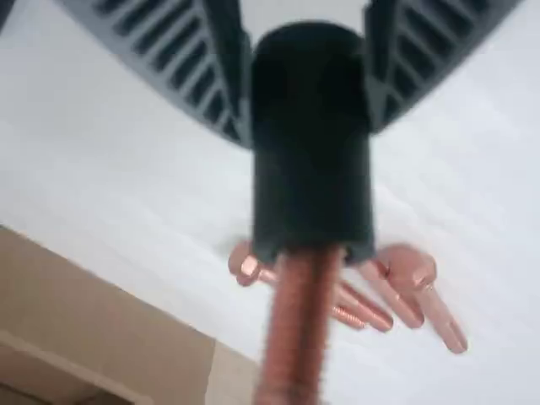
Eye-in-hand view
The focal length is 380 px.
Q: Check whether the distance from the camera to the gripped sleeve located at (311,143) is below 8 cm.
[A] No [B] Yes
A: [A] No
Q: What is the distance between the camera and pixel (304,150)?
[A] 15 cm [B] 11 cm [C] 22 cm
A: [B] 11 cm
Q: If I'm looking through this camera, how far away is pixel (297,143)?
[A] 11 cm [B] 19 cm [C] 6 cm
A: [A] 11 cm
